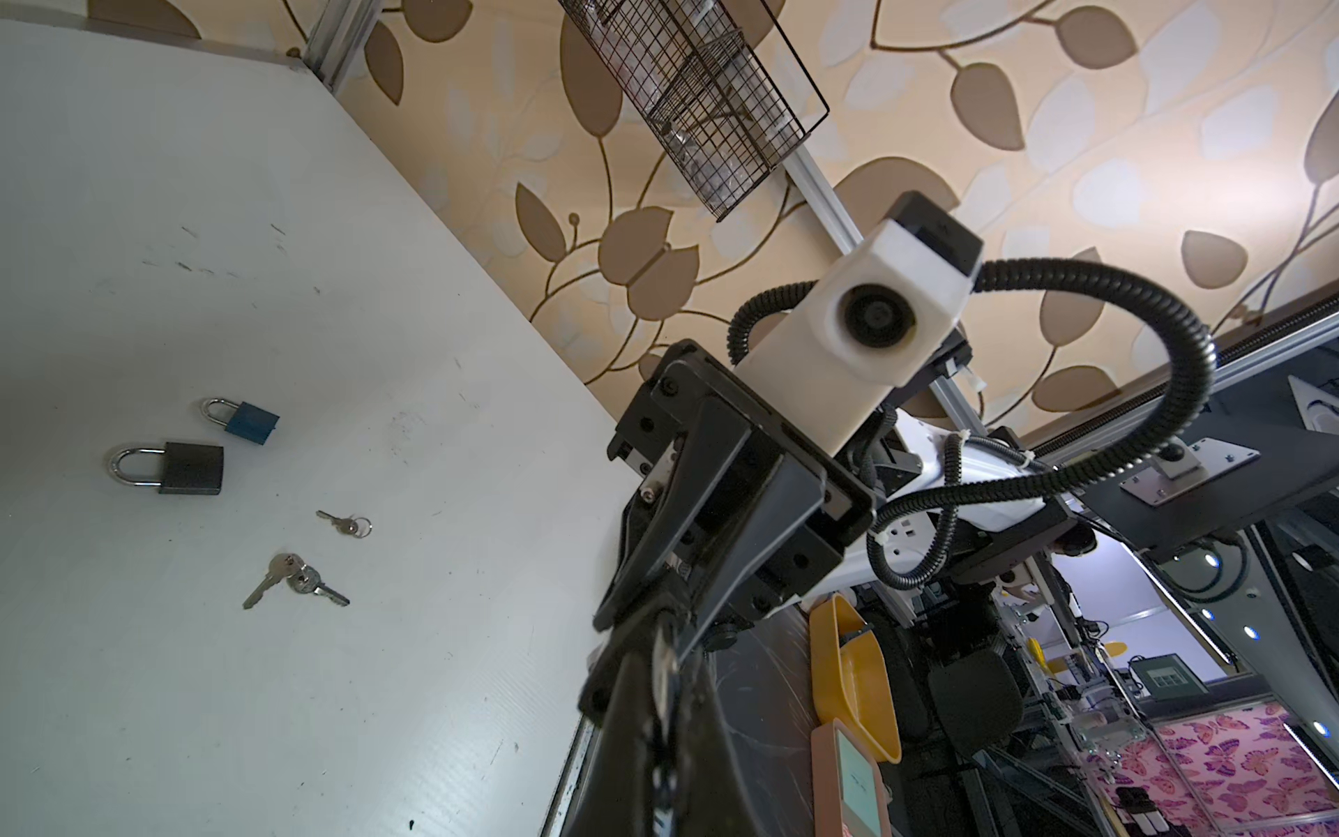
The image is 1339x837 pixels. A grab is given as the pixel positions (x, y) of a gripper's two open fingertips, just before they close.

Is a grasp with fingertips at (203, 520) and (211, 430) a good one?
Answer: Yes

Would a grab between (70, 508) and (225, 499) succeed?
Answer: No

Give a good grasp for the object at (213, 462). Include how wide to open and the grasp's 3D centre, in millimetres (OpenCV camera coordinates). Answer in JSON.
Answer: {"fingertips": [[133, 469], [241, 474]], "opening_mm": 51, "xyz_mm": [-318, 34, 309]}

